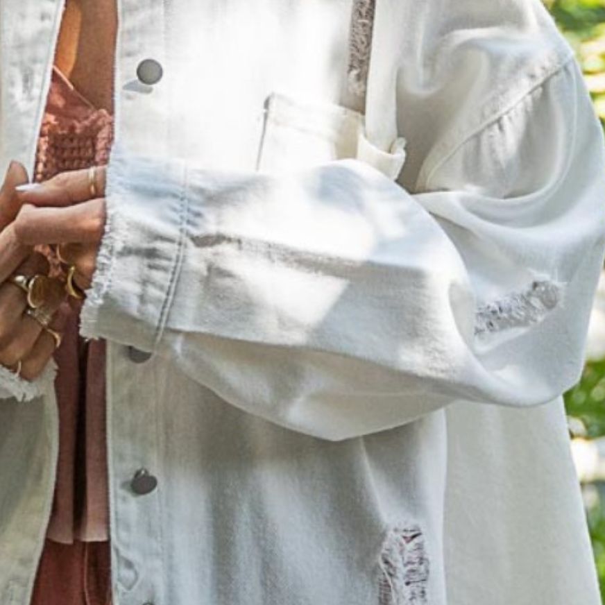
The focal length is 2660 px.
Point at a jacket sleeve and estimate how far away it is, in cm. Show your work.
Position in the image: (367, 270)
Opposite edges: (84, 311), (604, 236)
Apparent size = √((604 - 84)² + (311 - 236)²) = 525 px
True size ≈ 34.4 cm
Distance from the camera = focal length · true size / apparent size = 2660 · 34.4 / 525 = 174.3 cm
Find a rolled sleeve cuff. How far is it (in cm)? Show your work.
Position in the image: (137, 249)
Opposite edges: (123, 343), (152, 159)
Apparent size = √((152 - 123)² + (343 - 159)²) = 186 px
True size ≈ 11.8 cm
Distance from the camera = focal length · true size / apparent size = 2660 · 11.8 / 186 = 168.8 cm
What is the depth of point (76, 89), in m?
1.874
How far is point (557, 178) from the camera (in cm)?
186.7
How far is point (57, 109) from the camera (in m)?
1.864
